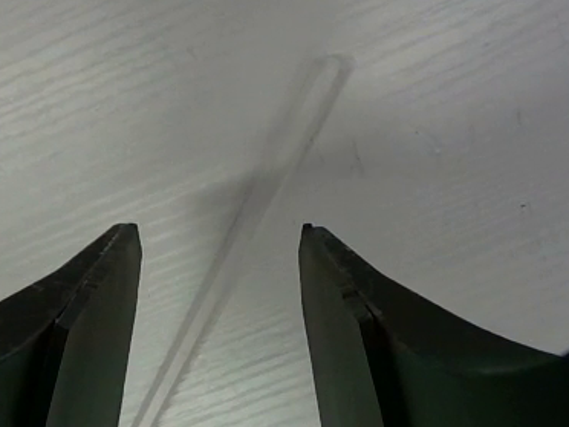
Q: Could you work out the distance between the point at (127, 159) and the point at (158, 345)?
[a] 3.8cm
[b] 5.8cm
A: b
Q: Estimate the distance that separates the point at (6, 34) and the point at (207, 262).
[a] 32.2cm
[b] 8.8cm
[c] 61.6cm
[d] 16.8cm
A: b
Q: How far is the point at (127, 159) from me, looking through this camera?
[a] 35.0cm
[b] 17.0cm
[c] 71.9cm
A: b
